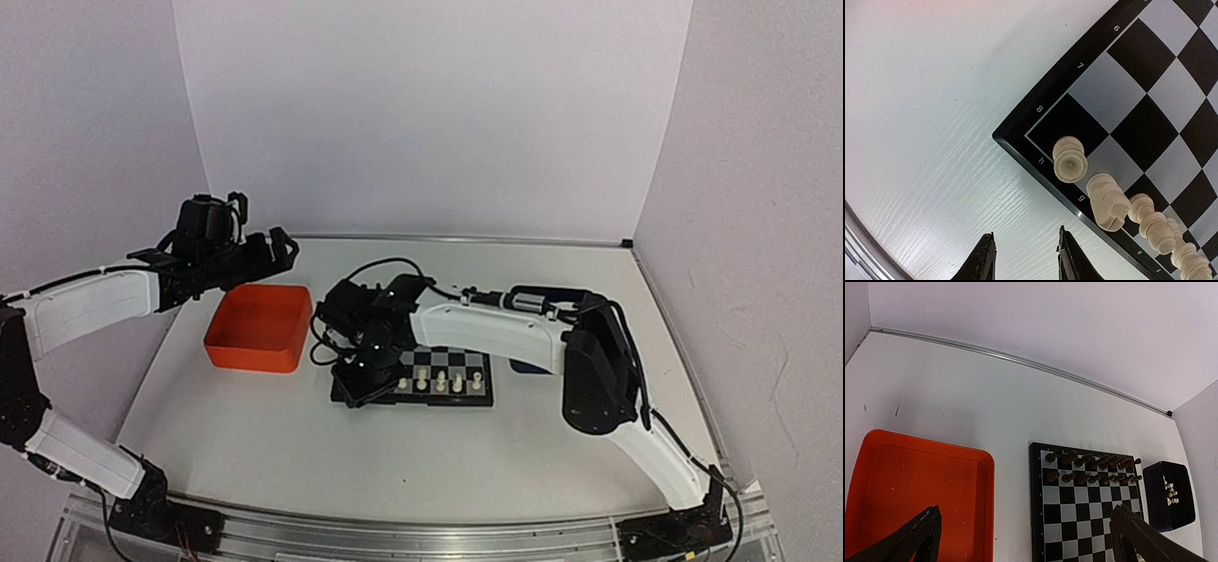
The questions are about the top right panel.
* **the board @ 1148,111 ahead of fingertips along the tool axis:** 1.2 in
* **the rook @ 1071,159 relative to gripper:** Right: 0.7 in / up: 1.9 in / forward: 0.2 in
* **Euclidean distance to the knight @ 1108,201 from fingertips:** 1.9 in
* **the board @ 1148,111 vertical offset from gripper line, tool frame:** Up: 2.4 in
* **lateral correction for the board @ 1148,111:** Right
